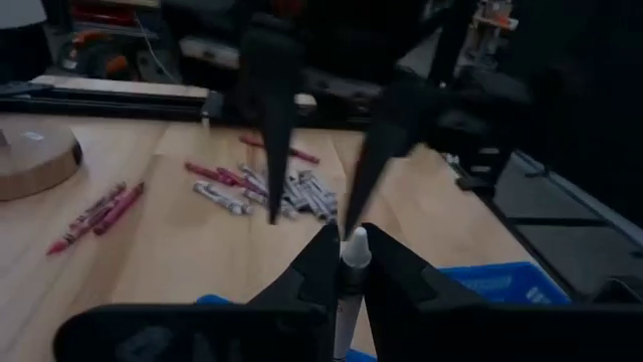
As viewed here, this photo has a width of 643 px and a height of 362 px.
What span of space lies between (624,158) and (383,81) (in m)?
2.632

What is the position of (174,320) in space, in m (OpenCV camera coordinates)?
(-0.016, 0.014, 0.034)

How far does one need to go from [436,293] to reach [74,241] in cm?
36.9

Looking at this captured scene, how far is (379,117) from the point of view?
156 mm

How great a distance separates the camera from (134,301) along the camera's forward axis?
0.273m

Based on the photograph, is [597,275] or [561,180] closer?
[597,275]

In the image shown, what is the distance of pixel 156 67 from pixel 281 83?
300.9 centimetres

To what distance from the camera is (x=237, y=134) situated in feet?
1.817

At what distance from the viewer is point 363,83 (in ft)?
0.568

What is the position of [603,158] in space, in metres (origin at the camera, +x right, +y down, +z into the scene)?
(1.864, -0.170, 2.144)

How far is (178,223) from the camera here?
35.6 cm

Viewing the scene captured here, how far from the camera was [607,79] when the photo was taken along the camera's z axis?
6.760 ft

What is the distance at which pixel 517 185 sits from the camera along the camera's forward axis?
7.706 feet

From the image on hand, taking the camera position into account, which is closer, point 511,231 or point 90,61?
point 511,231

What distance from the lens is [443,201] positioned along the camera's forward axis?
0.464 m

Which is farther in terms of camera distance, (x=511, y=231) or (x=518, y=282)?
(x=511, y=231)

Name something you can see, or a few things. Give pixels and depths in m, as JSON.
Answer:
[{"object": "grey crayon", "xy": [354, 251], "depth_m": 0.088}]

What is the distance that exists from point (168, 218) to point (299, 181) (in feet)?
0.565
